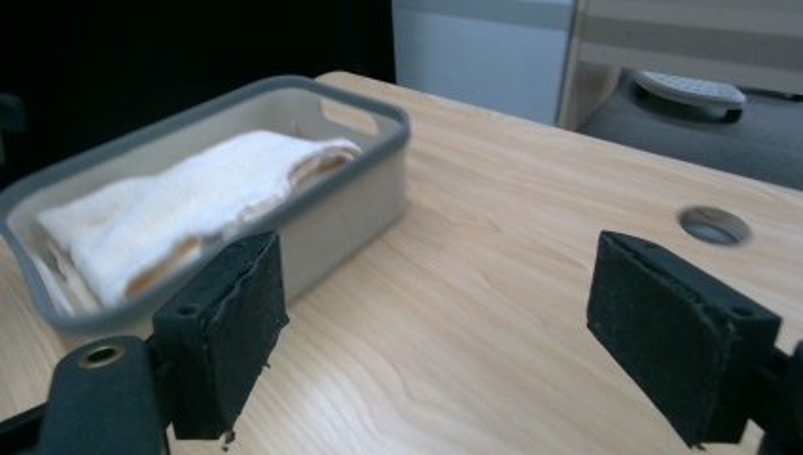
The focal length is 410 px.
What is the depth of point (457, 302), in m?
0.292
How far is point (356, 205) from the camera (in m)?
0.306
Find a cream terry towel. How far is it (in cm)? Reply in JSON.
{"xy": [131, 230], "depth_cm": 28.7}
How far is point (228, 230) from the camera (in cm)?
26.5
